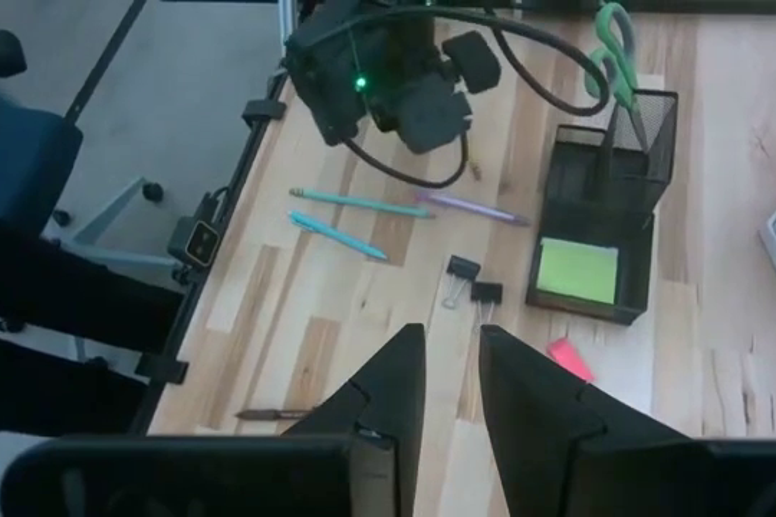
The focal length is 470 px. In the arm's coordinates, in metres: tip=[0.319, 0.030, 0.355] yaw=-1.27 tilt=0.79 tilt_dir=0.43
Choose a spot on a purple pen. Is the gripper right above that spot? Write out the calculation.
Purple pen: pixel (437, 198)
Spot straight below the gripper: (470, 438)
Offset right in the image ≈ -0.023 m
Offset up in the image ≈ 0.265 m
Image right, in the arm's axes = (cos(yaw), sin(yaw)) = (cos(-1.27), sin(-1.27)) = (0.296, -0.955)
Image up, in the arm's axes = (-sin(yaw), cos(yaw)) = (0.955, 0.296)
Move = offset right × image right + offset up × image up = -0.023 × (0.296, -0.955) + 0.265 × (0.955, 0.296) = (0.246, 0.100) m
Goal = tip + move = (0.319, 0.030) + (0.246, 0.100) = (0.565, 0.130) m
Distance to move = √(0.246² + 0.100²) = 0.266 m
Lined up (within 0.02 m)? 0.266 ≥ 0.02, so no
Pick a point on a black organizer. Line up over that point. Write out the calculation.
Black organizer: pixel (605, 184)
Spot straight below the gripper: (470, 438)
Offset right in the image ≈ 0.153 m
Offset up in the image ≈ 0.241 m
Image right, in the arm's axes = (cos(yaw), sin(yaw)) = (cos(-1.27), sin(-1.27)) = (0.296, -0.955)
Image up, in the arm's axes = (-sin(yaw), cos(yaw)) = (0.955, 0.296)
Move = offset right × image right + offset up × image up = 0.153 × (0.296, -0.955) + 0.241 × (0.955, 0.296) = (0.275, -0.075) m
Goal = tip + move = (0.319, 0.030) + (0.275, -0.075) = (0.594, -0.045) m
Distance to move = √(0.275² + (-0.075)²) = 0.285 m
Lined up before moving (within 0.02 m)? 0.285 ≥ 0.02, so no
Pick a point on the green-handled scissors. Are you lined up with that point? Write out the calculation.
Green-handled scissors: pixel (612, 56)
Spot straight below the gripper: (470, 438)
Offset right in the image ≈ 0.148 m
Offset up in the image ≈ 0.310 m
Image right, in the arm's axes = (cos(yaw), sin(yaw)) = (cos(-1.27), sin(-1.27)) = (0.296, -0.955)
Image up, in the arm's axes = (-sin(yaw), cos(yaw)) = (0.955, 0.296)
Move = offset right × image right + offset up × image up = 0.148 × (0.296, -0.955) + 0.310 × (0.955, 0.296) = (0.340, -0.050) m
Goal = tip + move = (0.319, 0.030) + (0.340, -0.050) = (0.659, -0.020) m
Distance to move = √(0.340² + (-0.050)²) = 0.344 m
Lined up (within 0.02 m)? 0.344 ≥ 0.02, so no
